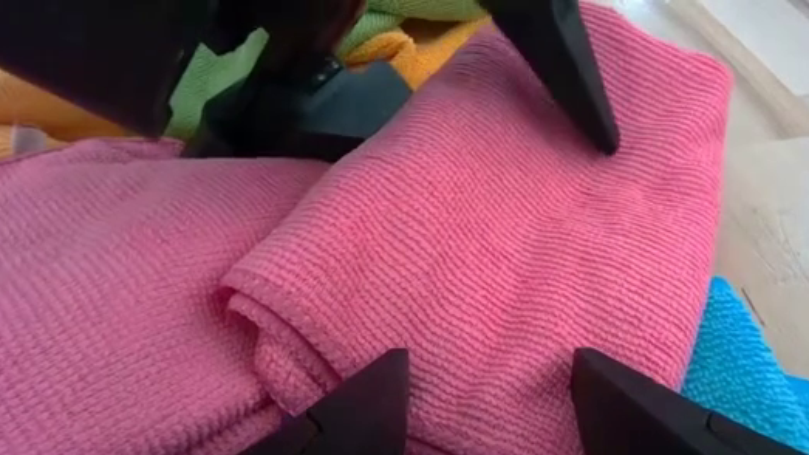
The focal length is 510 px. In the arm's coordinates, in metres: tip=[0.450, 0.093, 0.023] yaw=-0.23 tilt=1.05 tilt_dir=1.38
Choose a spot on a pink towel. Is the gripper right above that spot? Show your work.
Pink towel: pixel (471, 265)
Going straight down, the gripper lands at: (498, 368)
Gap right in the image ≈ -0.005 m
Gap up in the image ≈ 0.021 m
Image right, in the arm's axes = (cos(yaw), sin(yaw)) = (cos(-0.23), sin(-0.23)) = (0.974, -0.228)
Image up, in the arm's axes = (-sin(yaw), cos(yaw)) = (0.228, 0.974)
Move = gap right · image right + gap up · image up = -0.005 · (0.974, -0.228) + 0.021 · (0.228, 0.974) = (0.000, 0.022) m
Goal = tip + move = (0.450, 0.093) + (0.000, 0.022) = (0.450, 0.115) m
Length of the move = √(0.000² + 0.022²) = 0.022 m
Lined up (within 0.02 m)? 0.022 ≥ 0.02, so no
